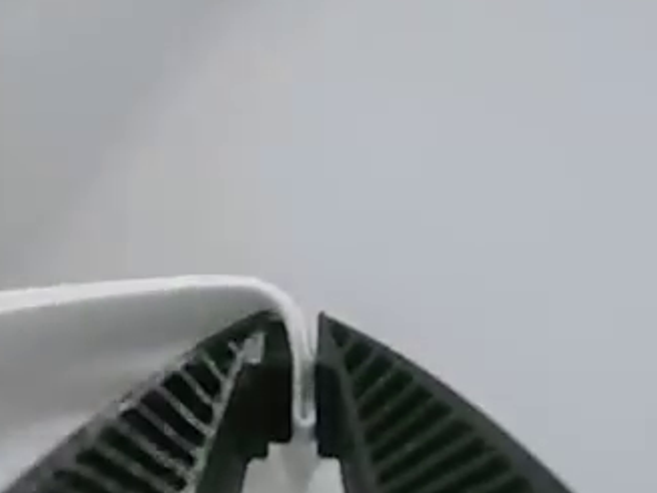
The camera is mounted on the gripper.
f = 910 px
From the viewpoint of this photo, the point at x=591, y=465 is 52.3 centimetres away.
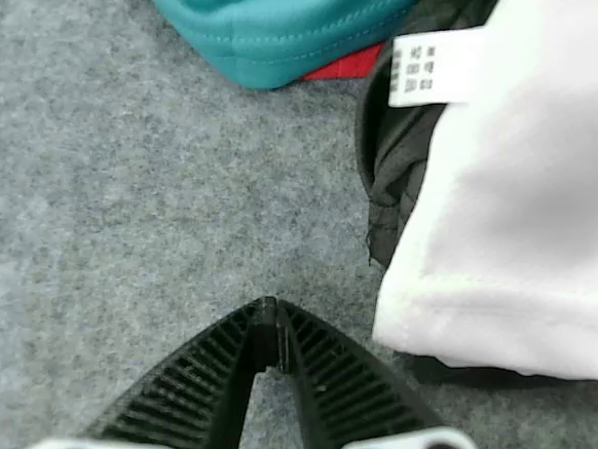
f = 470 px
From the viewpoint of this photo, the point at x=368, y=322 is 13.4 centimetres away.
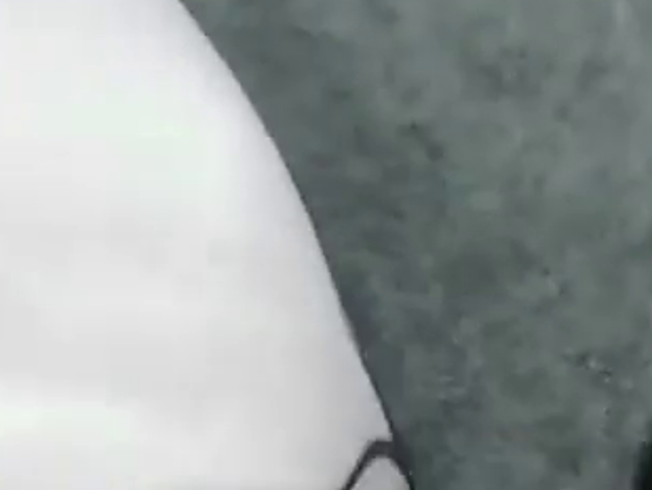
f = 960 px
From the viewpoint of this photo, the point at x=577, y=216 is 15.2 centimetres away.
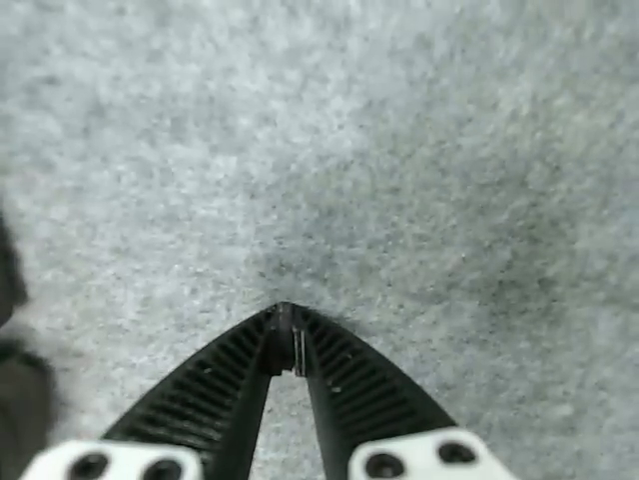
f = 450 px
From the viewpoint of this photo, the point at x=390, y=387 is 9.3 centimetres away.
